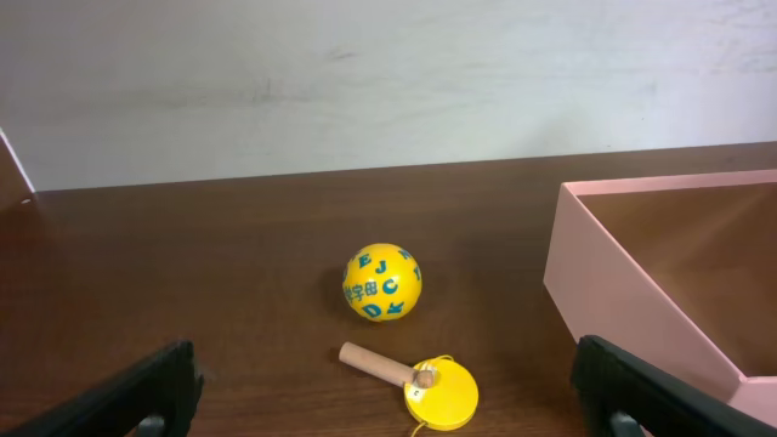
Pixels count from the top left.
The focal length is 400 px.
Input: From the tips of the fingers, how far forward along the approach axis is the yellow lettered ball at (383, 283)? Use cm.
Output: 19.3 centimetres
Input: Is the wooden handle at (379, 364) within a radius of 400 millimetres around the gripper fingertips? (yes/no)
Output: yes
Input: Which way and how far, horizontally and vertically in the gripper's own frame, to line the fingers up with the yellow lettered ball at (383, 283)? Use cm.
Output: left: 0.6 centimetres, down: 11.4 centimetres
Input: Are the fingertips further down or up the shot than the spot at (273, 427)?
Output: up
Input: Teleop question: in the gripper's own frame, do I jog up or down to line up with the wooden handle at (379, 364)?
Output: down
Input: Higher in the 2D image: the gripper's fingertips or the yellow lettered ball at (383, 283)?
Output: the yellow lettered ball at (383, 283)
